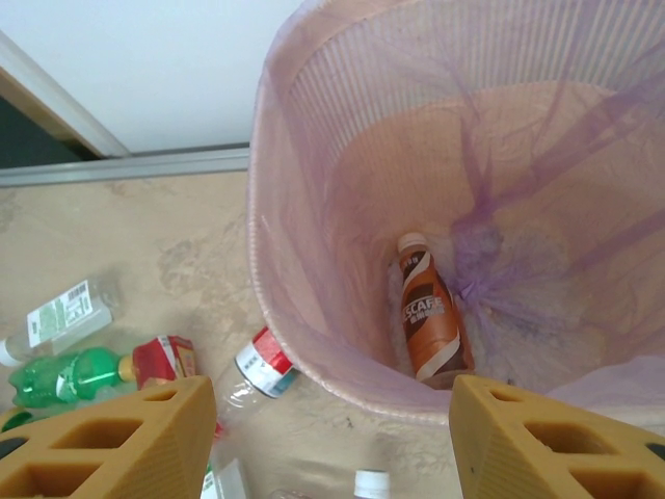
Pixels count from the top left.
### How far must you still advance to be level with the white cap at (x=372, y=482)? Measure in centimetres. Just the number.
15.4

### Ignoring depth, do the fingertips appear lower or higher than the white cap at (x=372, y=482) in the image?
higher

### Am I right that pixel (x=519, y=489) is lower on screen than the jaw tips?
yes

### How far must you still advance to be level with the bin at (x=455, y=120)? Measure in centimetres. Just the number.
23.3

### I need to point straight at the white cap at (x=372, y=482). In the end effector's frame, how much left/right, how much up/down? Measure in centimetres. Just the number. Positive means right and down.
3.4, 26.8

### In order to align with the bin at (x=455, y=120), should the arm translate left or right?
right

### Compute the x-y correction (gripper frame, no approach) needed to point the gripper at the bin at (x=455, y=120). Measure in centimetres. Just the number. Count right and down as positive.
8.6, -2.2

